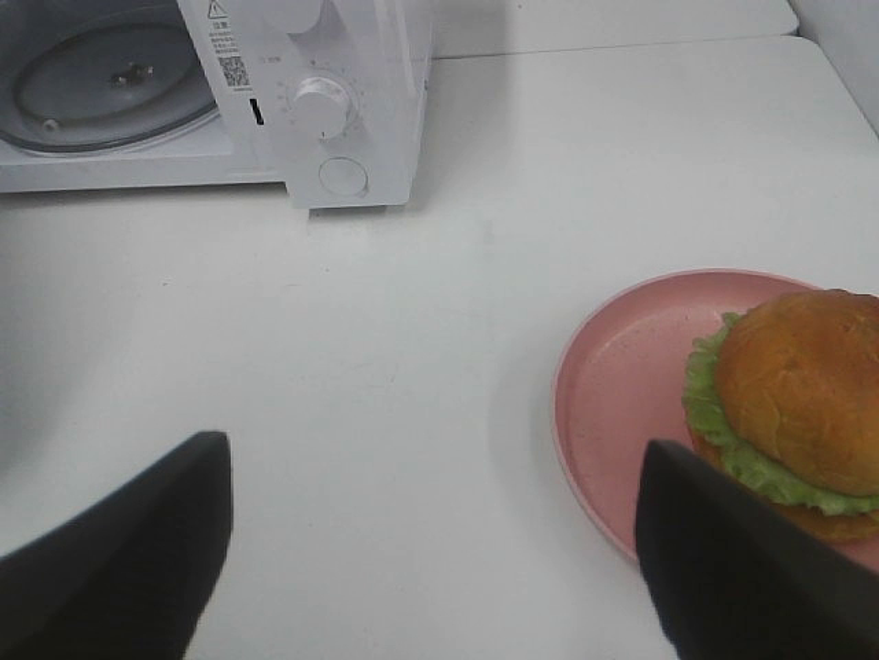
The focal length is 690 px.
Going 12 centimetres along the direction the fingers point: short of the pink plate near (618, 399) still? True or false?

True

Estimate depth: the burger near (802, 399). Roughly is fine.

29 centimetres

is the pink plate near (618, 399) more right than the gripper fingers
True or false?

True

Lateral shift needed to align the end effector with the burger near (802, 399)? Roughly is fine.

16 centimetres to the right

